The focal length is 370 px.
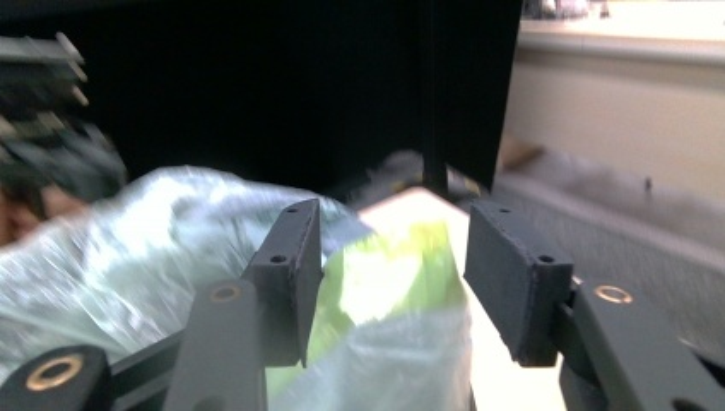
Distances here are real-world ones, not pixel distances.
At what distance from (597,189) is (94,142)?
1980mm

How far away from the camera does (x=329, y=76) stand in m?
1.47

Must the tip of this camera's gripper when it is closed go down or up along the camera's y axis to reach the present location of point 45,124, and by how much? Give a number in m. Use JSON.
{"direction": "up", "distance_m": 0.064}

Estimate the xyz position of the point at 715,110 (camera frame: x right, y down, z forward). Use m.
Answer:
(1.071, -0.283, 1.118)

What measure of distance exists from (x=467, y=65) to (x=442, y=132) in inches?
14.00

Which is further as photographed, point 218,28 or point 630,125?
point 630,125

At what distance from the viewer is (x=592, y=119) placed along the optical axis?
1.44 metres

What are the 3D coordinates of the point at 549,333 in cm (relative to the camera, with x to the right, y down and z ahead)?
(3.9, 2.7, 7.6)

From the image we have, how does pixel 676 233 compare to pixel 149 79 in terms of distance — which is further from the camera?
pixel 676 233

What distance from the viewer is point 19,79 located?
0.24 meters

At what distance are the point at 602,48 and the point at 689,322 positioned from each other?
0.93m

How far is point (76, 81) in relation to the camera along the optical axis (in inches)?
10.65

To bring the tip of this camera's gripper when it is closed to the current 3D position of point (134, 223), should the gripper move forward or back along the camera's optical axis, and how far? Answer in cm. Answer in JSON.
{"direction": "forward", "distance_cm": 8.1}

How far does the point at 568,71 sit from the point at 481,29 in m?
0.43

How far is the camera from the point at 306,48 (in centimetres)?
136.0

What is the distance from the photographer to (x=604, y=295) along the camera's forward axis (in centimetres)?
6.6

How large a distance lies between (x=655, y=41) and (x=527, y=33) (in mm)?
460

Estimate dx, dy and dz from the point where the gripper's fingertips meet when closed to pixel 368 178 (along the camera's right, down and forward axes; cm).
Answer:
(2.5, -13.3, 176.1)

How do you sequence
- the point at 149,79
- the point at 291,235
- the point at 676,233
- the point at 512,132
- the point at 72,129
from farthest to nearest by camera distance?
1. the point at 512,132
2. the point at 676,233
3. the point at 149,79
4. the point at 72,129
5. the point at 291,235

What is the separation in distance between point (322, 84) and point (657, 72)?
1.15 metres

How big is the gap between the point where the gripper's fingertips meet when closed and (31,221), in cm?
29.1

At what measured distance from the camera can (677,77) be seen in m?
1.16

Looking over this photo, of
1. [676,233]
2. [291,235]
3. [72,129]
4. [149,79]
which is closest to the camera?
[291,235]

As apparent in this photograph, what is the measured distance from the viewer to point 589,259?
138.4 centimetres

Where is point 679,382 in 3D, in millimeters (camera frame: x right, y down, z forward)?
(42, 23, 48)

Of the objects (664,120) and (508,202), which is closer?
(664,120)

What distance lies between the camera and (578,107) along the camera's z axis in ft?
4.79
